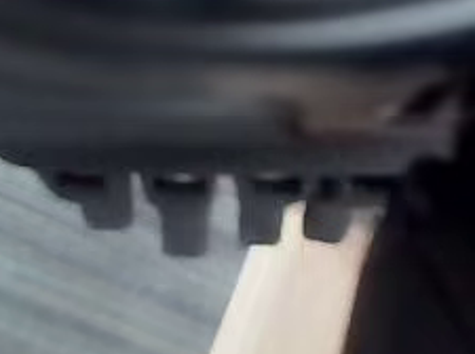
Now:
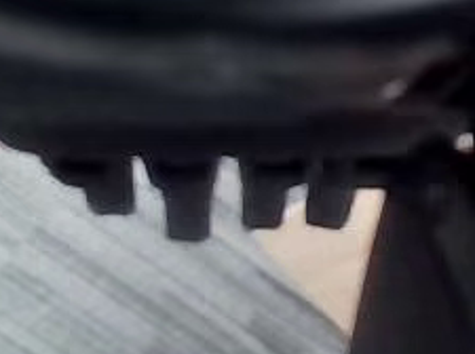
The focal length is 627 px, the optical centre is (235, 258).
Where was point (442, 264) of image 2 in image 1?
on the gripper
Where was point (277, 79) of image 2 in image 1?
on the gripper
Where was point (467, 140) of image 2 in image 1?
on the gripper
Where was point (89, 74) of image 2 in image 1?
on the gripper
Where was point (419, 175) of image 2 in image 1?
on the gripper
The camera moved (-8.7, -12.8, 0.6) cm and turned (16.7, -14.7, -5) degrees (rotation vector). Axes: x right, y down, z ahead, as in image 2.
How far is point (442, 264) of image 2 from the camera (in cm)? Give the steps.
Same point in image 1: it moves with the camera, so can't triangulate
Estimated depth ≈ 6.4 cm
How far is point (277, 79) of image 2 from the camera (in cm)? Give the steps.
Same point in image 1: it moves with the camera, so can't triangulate
Estimated depth ≈ 5.2 cm
